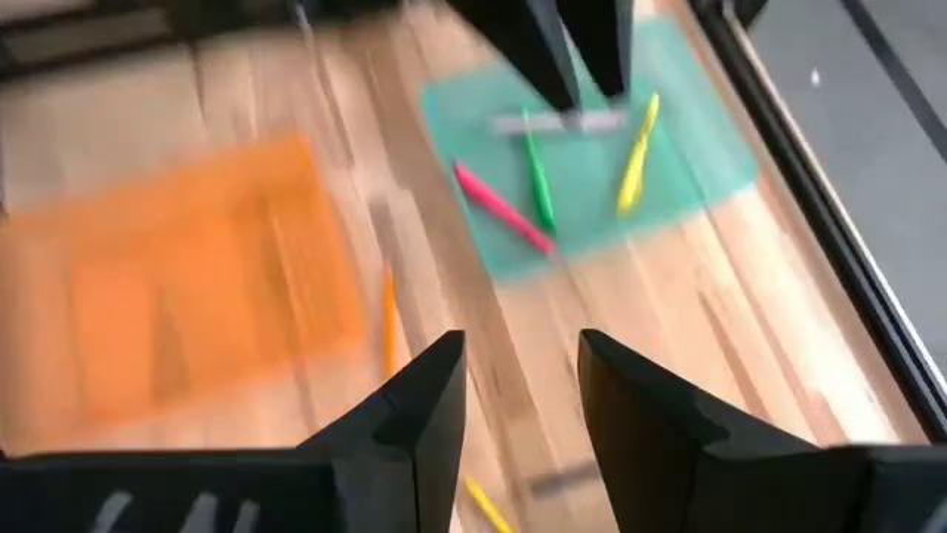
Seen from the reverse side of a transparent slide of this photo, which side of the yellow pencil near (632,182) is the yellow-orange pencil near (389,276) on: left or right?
right

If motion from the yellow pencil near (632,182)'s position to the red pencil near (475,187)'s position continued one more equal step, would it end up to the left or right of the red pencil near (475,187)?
left

